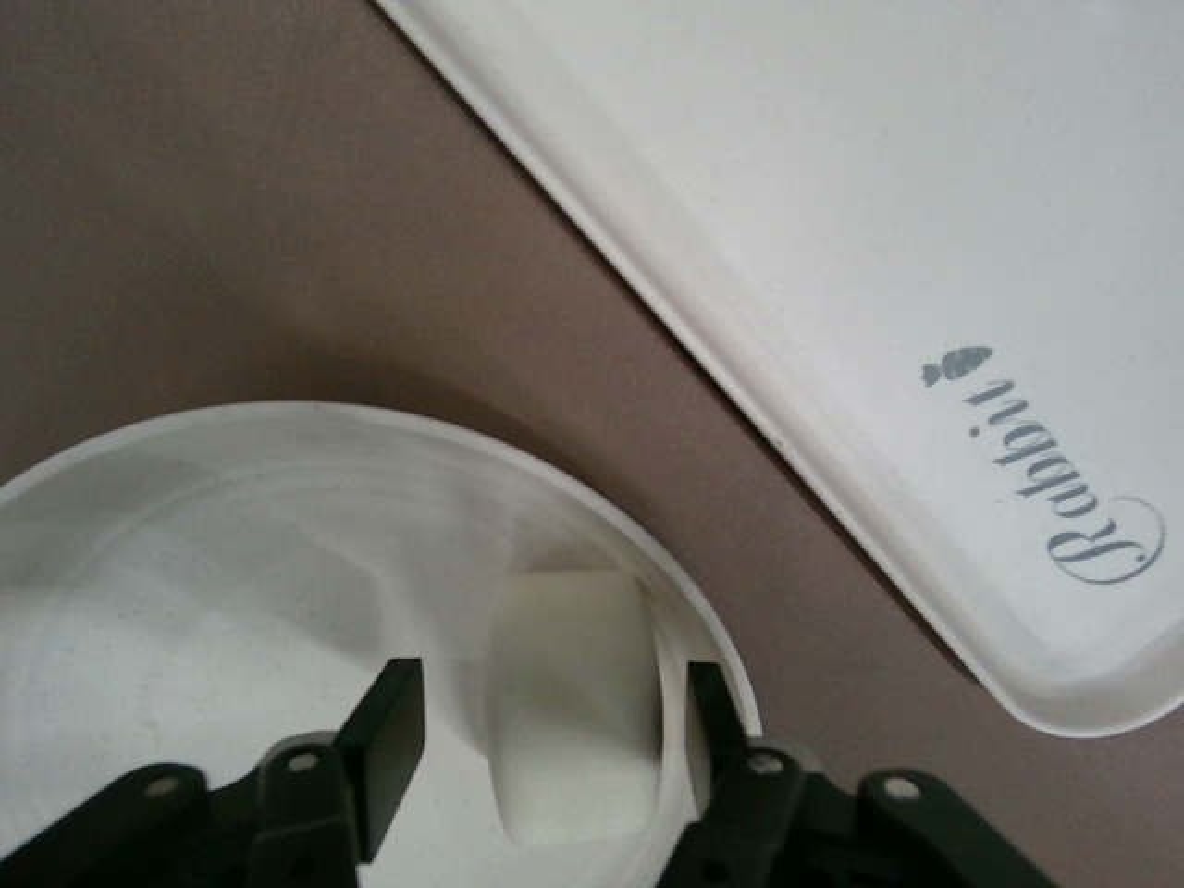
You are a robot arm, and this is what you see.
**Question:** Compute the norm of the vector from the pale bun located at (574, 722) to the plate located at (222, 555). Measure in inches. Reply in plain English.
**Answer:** Roughly 3.5 inches in a straight line.

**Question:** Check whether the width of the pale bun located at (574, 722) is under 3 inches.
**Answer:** yes

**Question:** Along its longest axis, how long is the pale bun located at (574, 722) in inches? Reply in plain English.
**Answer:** around 2.2 inches

